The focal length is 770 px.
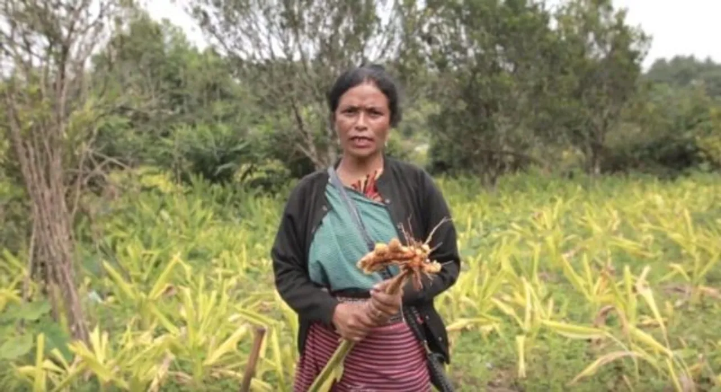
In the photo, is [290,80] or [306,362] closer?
[306,362]

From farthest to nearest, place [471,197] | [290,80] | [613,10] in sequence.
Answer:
[613,10] → [471,197] → [290,80]

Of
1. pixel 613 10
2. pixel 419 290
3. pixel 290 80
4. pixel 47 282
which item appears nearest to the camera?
pixel 419 290

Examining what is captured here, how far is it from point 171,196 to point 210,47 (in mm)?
1944

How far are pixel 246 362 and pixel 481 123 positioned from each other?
8.08 meters

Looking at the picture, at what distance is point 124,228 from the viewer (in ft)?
20.7

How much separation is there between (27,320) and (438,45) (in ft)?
25.7

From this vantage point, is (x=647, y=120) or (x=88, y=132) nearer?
(x=88, y=132)

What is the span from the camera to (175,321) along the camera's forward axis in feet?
11.9

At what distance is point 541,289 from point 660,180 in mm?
11540

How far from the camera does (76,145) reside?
371cm

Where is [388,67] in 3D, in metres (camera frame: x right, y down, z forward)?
(0.33, -1.48, 8.86)

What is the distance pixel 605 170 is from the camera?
16469 millimetres

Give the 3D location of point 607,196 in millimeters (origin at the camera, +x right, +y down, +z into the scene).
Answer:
(3247, 7, 10078)

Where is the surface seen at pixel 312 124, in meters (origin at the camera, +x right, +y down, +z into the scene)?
(-0.59, -0.89, 9.58)

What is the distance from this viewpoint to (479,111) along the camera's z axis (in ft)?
34.8

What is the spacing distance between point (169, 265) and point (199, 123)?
6631 millimetres

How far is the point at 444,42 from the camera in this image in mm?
10234

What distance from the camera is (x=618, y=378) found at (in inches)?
120

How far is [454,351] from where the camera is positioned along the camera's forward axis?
336 centimetres

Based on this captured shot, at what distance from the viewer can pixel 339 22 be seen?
8352mm

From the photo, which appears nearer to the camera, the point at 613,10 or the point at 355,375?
the point at 355,375

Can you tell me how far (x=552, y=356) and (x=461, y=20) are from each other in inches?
304
